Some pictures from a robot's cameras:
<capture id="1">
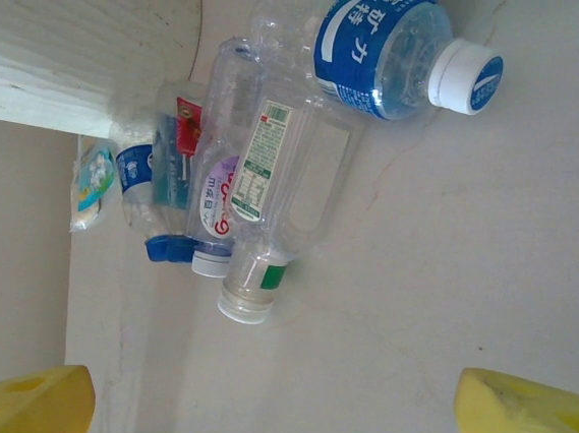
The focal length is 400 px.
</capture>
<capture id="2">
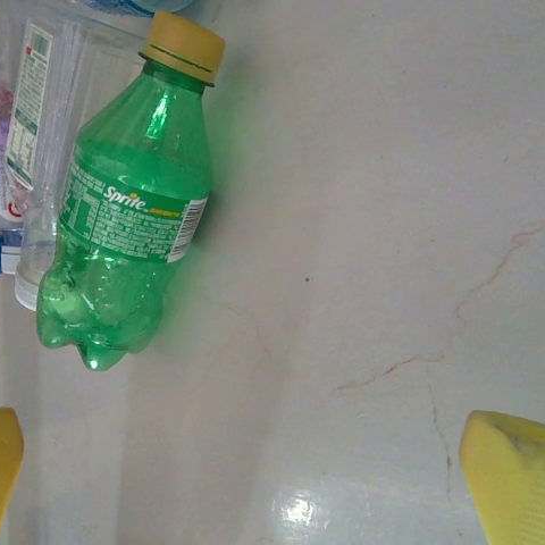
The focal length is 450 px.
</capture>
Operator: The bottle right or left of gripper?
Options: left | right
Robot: left
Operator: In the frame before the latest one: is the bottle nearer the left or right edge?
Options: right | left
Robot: right
